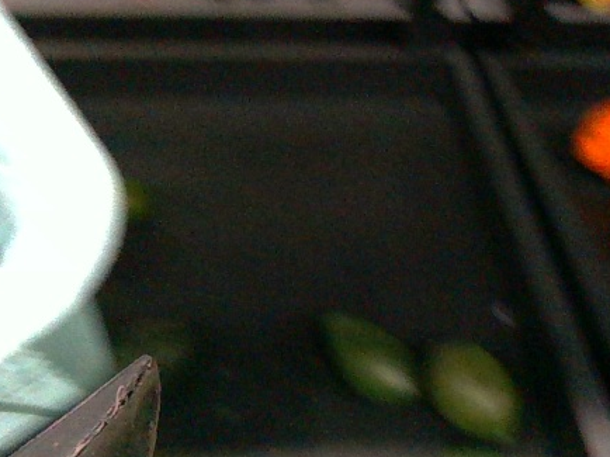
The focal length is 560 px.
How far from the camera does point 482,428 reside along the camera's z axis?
0.401 m

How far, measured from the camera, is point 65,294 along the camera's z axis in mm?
152

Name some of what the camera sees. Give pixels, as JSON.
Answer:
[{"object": "dark divider", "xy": [524, 277]}]

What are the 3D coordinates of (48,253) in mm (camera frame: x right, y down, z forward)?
(-71, 7, 159)

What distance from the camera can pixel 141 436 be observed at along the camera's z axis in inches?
3.59

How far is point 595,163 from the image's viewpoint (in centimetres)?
64.2

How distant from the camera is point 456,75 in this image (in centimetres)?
71.4

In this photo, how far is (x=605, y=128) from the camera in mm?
634

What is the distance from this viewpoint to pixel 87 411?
8.2 cm

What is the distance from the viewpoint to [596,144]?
63.8 centimetres
